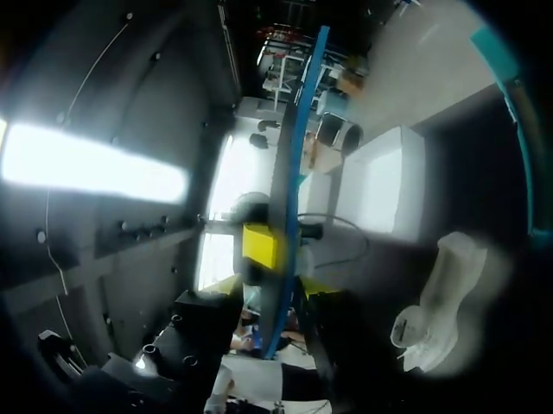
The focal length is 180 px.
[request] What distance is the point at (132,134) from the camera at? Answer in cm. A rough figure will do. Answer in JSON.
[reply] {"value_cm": 201}
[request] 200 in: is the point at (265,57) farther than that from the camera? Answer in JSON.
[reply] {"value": false}
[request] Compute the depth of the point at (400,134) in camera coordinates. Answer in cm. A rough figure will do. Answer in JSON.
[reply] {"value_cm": 34}
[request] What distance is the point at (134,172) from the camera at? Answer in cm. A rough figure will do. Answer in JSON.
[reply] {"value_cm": 136}
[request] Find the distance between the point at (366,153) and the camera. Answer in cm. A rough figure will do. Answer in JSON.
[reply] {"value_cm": 57}
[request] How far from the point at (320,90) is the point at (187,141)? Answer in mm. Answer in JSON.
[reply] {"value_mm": 3229}
